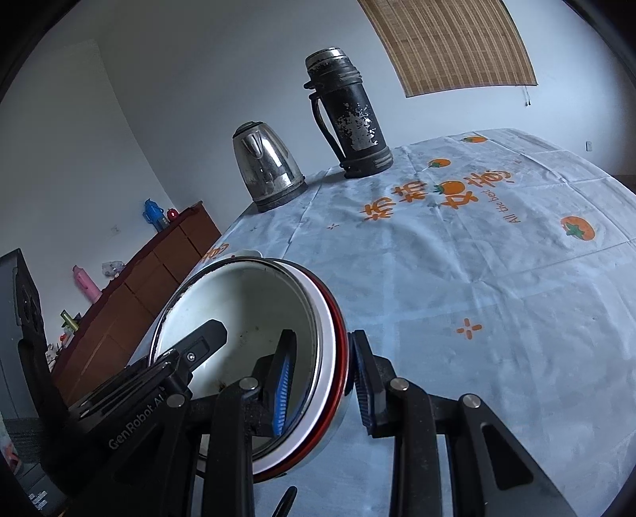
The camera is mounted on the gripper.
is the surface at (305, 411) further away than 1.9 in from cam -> Yes.
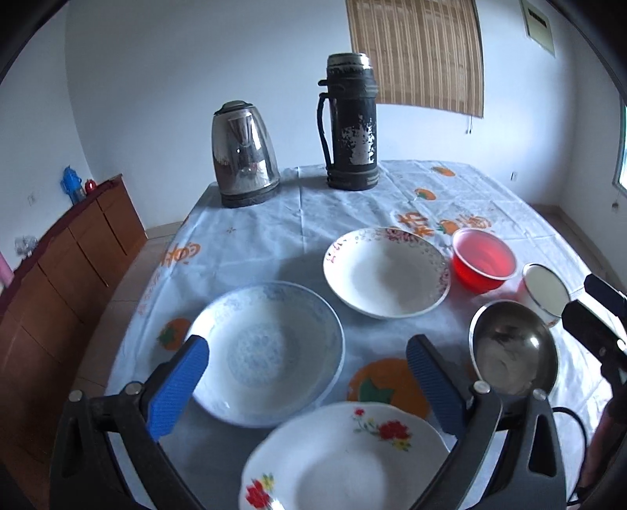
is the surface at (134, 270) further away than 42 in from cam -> Yes.
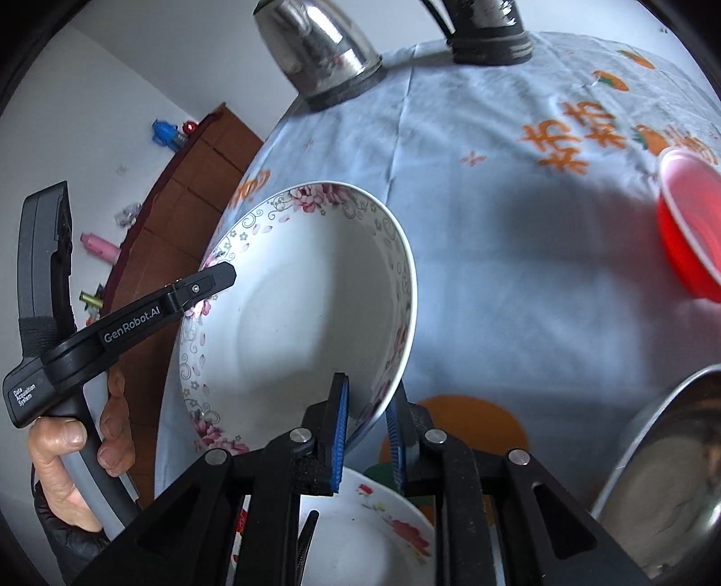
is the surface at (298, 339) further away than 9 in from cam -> No.
